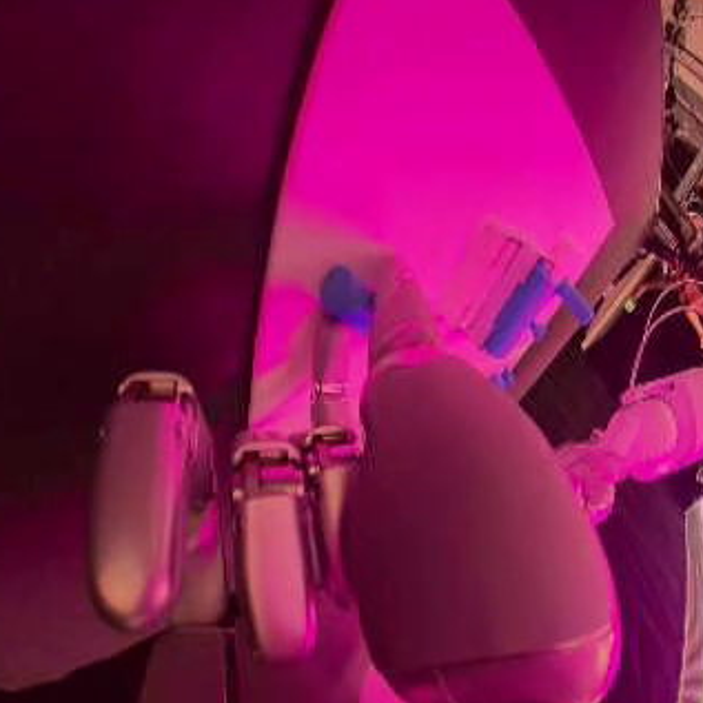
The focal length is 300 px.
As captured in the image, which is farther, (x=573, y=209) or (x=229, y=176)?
(x=573, y=209)

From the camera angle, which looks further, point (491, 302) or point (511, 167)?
point (491, 302)

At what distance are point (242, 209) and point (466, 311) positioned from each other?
0.444 ft

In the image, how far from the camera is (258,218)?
8.7 centimetres

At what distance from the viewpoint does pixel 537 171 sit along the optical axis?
0.138m

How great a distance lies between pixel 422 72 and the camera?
0.259 ft

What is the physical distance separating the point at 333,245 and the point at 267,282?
25mm

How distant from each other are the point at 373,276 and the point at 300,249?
3.7cm

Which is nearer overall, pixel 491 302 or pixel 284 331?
pixel 284 331

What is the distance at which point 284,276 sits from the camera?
10.3 centimetres

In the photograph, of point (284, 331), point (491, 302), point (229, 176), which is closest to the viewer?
point (229, 176)

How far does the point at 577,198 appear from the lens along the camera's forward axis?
183 millimetres

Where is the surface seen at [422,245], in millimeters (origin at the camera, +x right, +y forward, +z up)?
(31, 130, 39)

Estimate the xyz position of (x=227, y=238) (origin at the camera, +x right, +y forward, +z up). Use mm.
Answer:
(-38, 86, 28)

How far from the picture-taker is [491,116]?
0.101 meters

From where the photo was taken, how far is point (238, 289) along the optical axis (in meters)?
0.098

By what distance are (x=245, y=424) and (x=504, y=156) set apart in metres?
0.159

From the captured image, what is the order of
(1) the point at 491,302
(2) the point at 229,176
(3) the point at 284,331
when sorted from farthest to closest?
(1) the point at 491,302 → (3) the point at 284,331 → (2) the point at 229,176

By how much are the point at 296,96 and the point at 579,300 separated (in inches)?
11.39

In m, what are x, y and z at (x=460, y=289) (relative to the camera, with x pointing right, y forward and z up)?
(0.063, 0.167, 0.030)

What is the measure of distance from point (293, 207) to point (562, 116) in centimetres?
14.5

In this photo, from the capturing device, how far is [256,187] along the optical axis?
0.267 feet

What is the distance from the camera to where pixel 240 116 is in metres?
0.067
